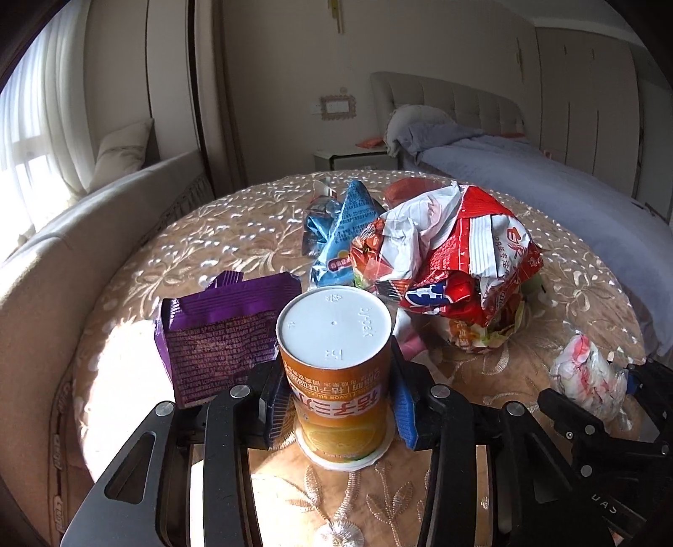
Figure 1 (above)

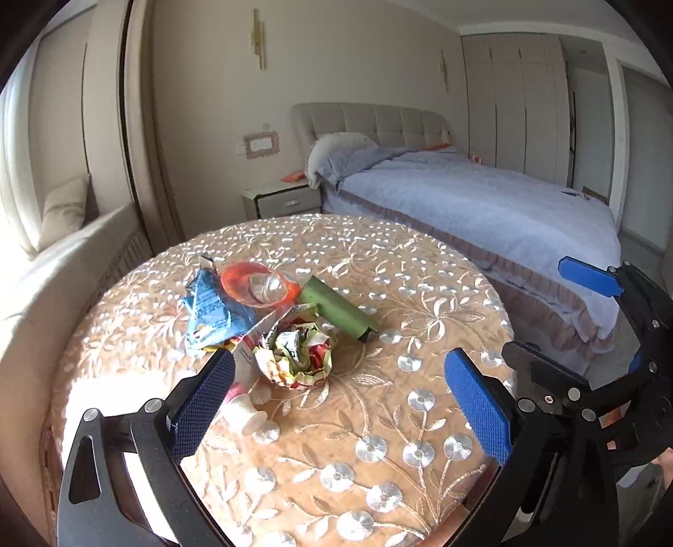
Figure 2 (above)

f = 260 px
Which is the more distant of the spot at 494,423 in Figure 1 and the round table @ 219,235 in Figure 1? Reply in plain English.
The round table @ 219,235 in Figure 1 is further.
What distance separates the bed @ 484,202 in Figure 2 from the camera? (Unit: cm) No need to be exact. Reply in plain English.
87 cm, roughly.
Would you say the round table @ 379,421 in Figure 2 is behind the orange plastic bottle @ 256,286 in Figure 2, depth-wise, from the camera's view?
No
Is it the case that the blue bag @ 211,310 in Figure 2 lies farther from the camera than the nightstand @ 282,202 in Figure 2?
No
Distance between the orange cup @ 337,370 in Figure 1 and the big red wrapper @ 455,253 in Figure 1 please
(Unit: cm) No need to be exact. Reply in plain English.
7 cm
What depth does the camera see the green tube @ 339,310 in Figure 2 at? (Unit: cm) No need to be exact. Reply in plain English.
The green tube @ 339,310 in Figure 2 sits about 25 cm away.
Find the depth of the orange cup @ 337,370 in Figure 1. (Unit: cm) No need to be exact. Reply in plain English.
Maybe 7 cm.
